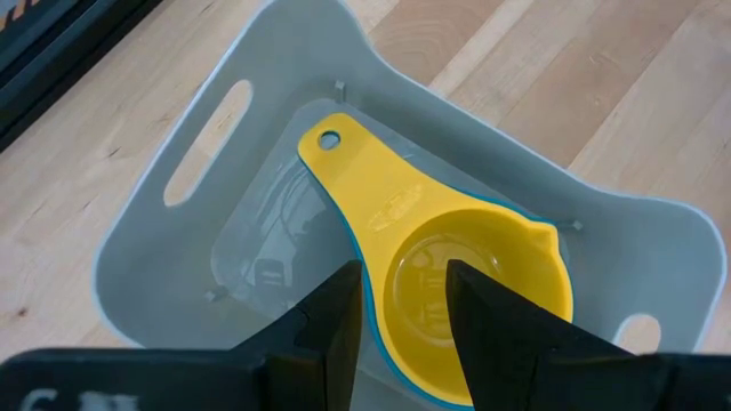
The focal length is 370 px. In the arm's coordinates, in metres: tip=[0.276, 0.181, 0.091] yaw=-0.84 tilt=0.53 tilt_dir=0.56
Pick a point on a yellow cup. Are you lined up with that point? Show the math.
Yellow cup: pixel (425, 283)
Going straight down, the gripper lands at: (385, 273)
Offset right in the picture ≈ 0.024 m
Offset up in the picture ≈ -0.005 m
Picture right, in the arm's axes = (cos(yaw), sin(yaw)) = (cos(-0.84), sin(-0.84)) = (0.667, -0.745)
Picture up, in the arm's axes = (-sin(yaw), cos(yaw)) = (0.745, 0.667)
Move = offset right * picture right + offset up * picture up = 0.024 * (0.667, -0.745) + (-0.005) * (0.745, 0.667) = (0.012, -0.021) m
Target = tip + move = (0.276, 0.181) + (0.012, -0.021) = (0.288, 0.160) m
Length of the move = sqrt(0.012^2 + (-0.021)^2) = 0.024 m
Lined up (within 0.02 m)? 0.024 >= 0.02, so no
